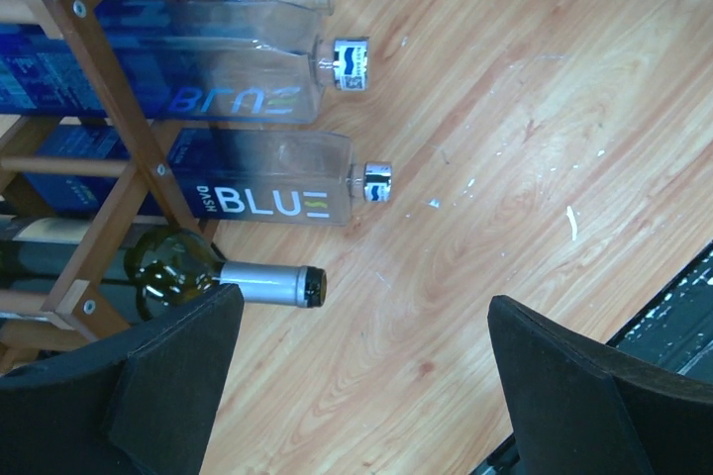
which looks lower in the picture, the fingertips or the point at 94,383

In the picture, the point at 94,383 appears lower than the fingertips.

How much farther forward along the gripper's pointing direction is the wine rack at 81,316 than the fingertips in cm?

I'd say 3 centimeters.

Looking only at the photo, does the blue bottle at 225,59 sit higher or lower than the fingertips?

In the photo, the blue bottle at 225,59 appears higher than the fingertips.

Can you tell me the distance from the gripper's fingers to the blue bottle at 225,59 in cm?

20 centimeters from the fingertips.

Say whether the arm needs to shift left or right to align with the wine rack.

left

